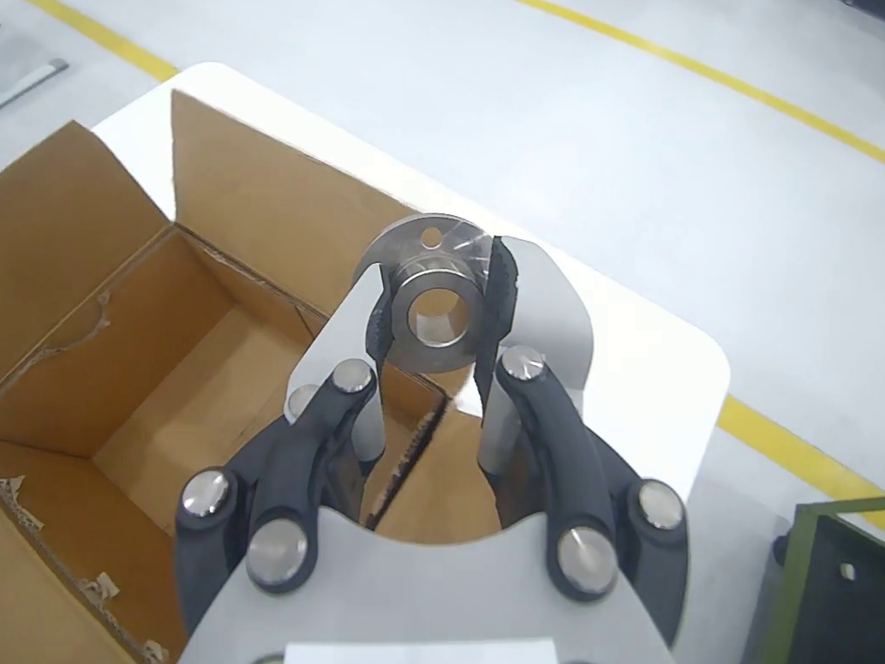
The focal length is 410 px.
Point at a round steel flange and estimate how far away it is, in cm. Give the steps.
Location: (432, 260)
Edges: (409, 370), (428, 214)
Apparent span = √((428 - 409)² + (370 - 214)²) = 157 px
True span ≈ 5.0 cm
Distance from the camera = focal length × true span / apparent span = 410 × 5.0 / 157 = 13.1 cm
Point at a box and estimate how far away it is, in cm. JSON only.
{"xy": [97, 350], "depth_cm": 35.9}
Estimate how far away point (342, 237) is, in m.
0.295
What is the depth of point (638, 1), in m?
2.080
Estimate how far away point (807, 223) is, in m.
1.364
